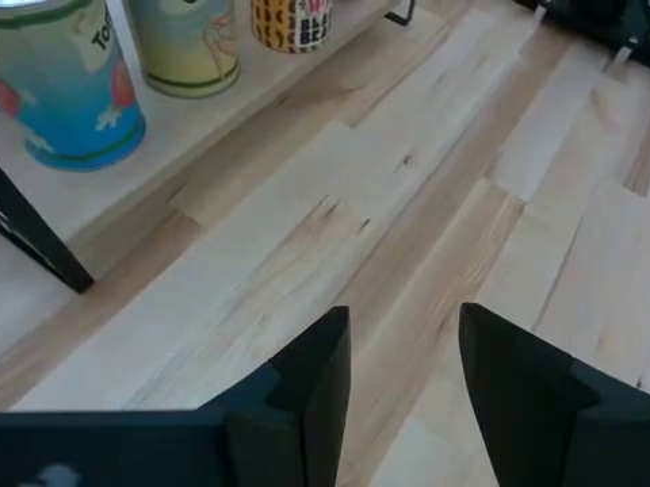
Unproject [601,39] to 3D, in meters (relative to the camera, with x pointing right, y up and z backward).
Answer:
(0.323, 0.239, -0.483)

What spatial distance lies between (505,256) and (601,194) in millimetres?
128

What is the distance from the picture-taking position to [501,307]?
29.6 cm

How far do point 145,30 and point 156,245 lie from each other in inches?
5.24

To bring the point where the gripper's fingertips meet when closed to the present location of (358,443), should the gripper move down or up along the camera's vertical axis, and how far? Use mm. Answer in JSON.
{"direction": "down", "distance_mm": 92}

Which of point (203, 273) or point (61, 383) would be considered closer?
point (61, 383)

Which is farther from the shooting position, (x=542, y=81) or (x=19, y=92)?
(x=542, y=81)

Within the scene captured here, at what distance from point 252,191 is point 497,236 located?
0.622 feet

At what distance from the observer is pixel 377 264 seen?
0.307 m

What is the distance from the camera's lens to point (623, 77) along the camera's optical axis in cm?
46.4

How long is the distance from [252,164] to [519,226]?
21.5 centimetres

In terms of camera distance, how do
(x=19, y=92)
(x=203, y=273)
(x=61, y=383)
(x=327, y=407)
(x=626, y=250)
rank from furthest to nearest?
(x=626, y=250) → (x=203, y=273) → (x=61, y=383) → (x=19, y=92) → (x=327, y=407)

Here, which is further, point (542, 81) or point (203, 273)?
point (542, 81)

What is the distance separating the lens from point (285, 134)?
0.366 metres

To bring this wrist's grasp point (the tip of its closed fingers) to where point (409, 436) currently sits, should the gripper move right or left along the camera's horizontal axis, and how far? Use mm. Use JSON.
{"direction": "right", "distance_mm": 29}

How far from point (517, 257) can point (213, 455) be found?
32.3 centimetres

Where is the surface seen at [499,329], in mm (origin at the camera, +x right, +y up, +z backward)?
(35, -17, -86)

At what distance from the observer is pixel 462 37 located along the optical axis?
0.471 m

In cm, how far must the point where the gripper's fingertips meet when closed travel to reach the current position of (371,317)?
18.0

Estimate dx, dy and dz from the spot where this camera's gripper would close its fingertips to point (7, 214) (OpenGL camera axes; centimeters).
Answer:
(-16.0, 3.3, -9.8)

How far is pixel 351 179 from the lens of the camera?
0.346 metres

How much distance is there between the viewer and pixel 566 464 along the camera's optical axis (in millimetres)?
57

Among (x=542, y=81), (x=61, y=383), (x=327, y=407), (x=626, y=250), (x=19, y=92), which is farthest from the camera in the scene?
(x=542, y=81)

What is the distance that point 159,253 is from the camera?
0.298 metres

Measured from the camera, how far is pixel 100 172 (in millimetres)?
271

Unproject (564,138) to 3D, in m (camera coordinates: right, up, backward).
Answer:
(0.228, 0.100, -0.398)

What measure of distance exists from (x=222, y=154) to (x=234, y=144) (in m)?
0.015
